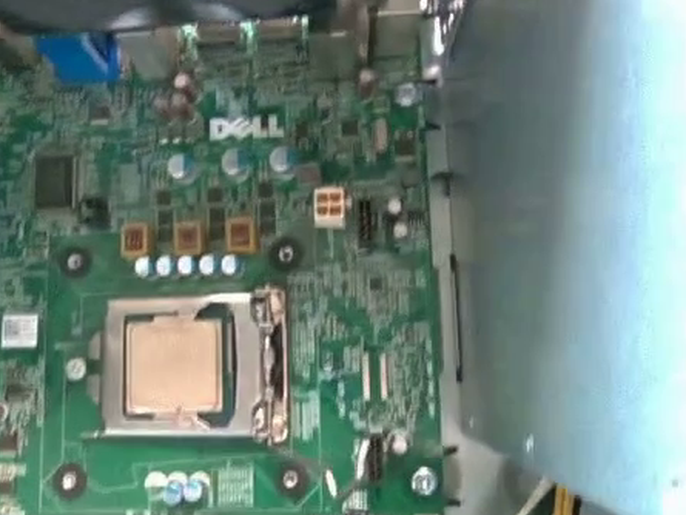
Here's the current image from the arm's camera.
Q1. distance camera point (347,205)
(A) 20.9 centimetres
(B) 4.4 centimetres
(C) 45.4 centimetres
(D) 9.7 centimetres
A1. (A)

Q2. Please report the distance between the lens and point (159,380).
(A) 4.2 centimetres
(B) 2.0 centimetres
(C) 19.6 centimetres
(D) 9.1 centimetres
A2. (C)

Q3. Compute the depth of point (224,236) in camera coordinates.
(A) 21.0 centimetres
(B) 13.9 centimetres
A3. (A)

Q4. What's the distance to the cpu seen at (171,366) from the camera position?
(A) 40.0 centimetres
(B) 19.7 centimetres
(C) 28.1 centimetres
(D) 13.8 centimetres
A4. (B)

Q5. Give me the range from the camera to the green motherboard seen at (358,301).
(A) 11.8 centimetres
(B) 20.8 centimetres
(C) 3.8 centimetres
(D) 6.7 centimetres
A5. (B)

Q6. Let me check the distance from the cpu seen at (171,366) to the green motherboard seen at (358,301).
(A) 13.8 centimetres
(B) 6.6 centimetres
(C) 28.8 centimetres
A6. (B)

Q7. What distance is point (396,14) from the camera at?
(A) 37.8 centimetres
(B) 19.8 centimetres
A7. (B)

Q8. distance from camera to point (255,426)?
(A) 39.6 centimetres
(B) 27.9 centimetres
(C) 19.6 centimetres
(D) 56.2 centimetres
A8. (C)

